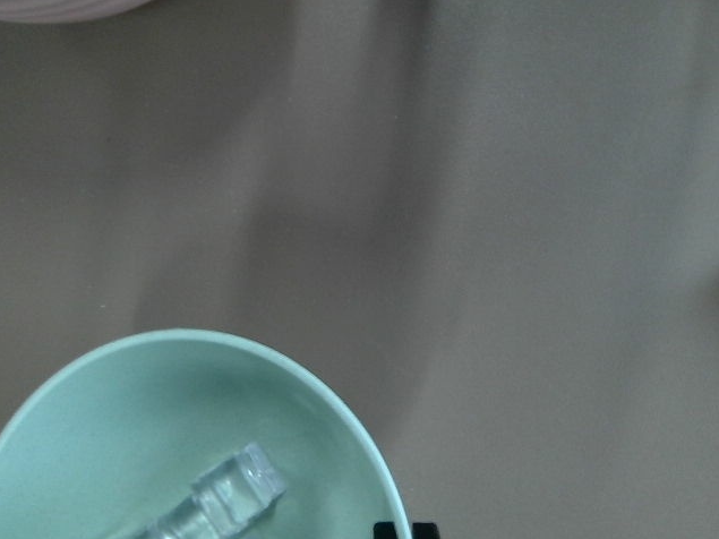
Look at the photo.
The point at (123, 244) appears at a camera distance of 24.4 cm.
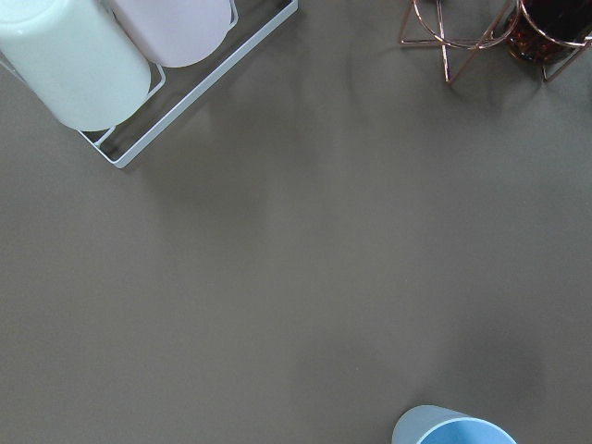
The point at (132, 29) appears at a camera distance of 27.2 cm.
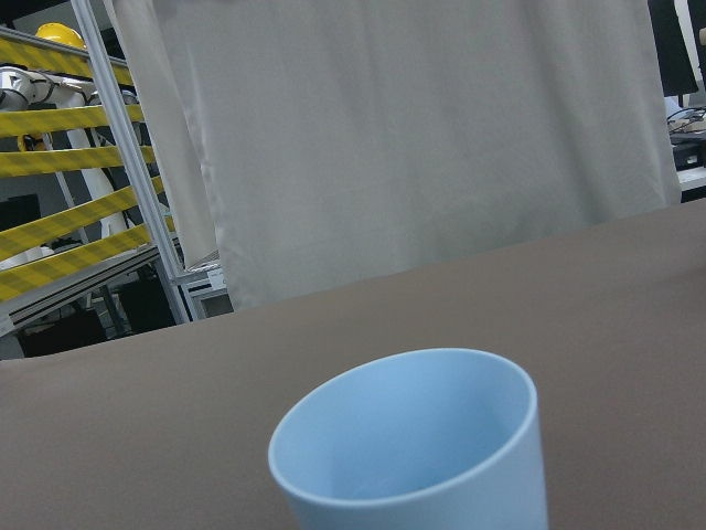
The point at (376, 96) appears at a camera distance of 114.0 cm.
